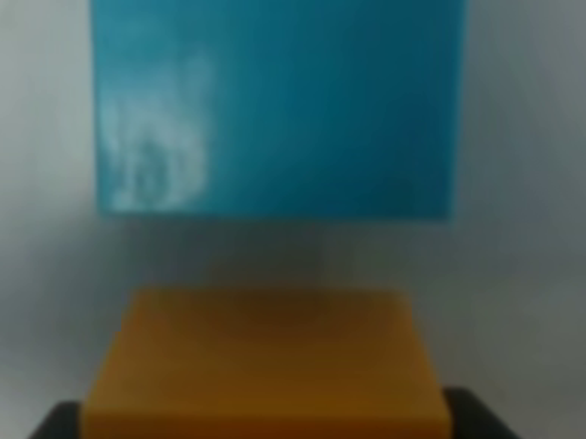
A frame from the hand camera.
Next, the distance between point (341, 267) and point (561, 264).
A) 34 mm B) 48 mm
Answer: A
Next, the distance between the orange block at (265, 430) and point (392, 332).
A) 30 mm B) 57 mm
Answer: A
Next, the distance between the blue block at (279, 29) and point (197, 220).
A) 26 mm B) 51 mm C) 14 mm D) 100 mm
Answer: B
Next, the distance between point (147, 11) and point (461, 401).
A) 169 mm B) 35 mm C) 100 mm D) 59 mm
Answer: D
